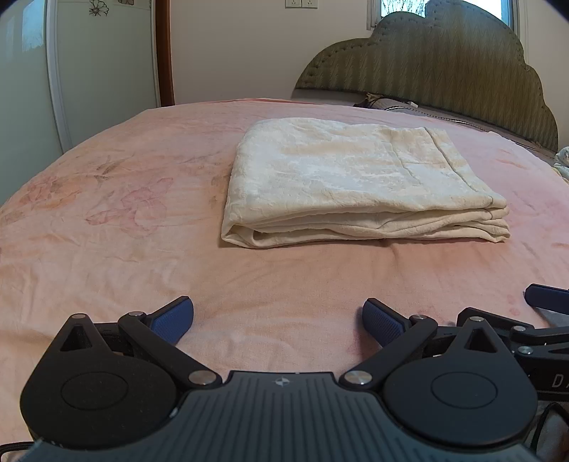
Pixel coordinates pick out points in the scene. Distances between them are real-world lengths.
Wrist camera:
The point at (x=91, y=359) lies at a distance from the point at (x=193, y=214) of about 174 mm.
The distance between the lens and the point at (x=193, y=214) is 219 mm.
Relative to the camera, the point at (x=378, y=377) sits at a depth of 61 mm.
